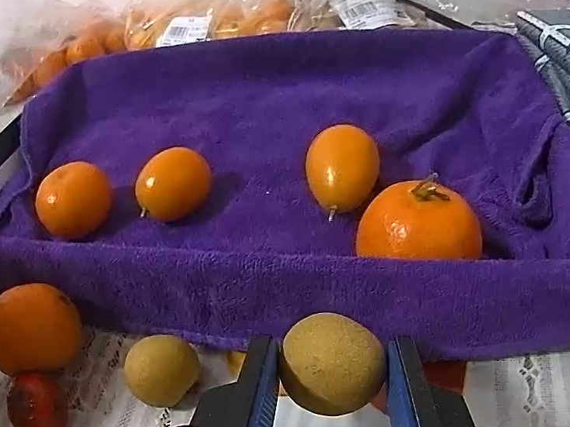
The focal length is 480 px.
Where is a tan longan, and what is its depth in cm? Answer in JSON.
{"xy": [332, 371], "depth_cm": 10.9}
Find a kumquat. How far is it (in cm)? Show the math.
Pixel: (341, 167)
Endpoints: (335, 125), (350, 213)
Size in pixels = sqrt((350 - 335)**2 + (213 - 125)**2) = 89 px
Actual size ~ 4.0 cm
Distance from the camera = focal length * actual size / size in pixels = 480 * 4.0 / 89 = 21.6 cm
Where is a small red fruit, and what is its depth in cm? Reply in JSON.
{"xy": [37, 405], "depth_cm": 13.2}
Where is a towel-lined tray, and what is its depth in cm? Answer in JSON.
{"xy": [291, 87], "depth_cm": 30.5}
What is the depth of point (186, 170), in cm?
20.7
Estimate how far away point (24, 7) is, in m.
0.330
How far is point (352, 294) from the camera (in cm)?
14.4
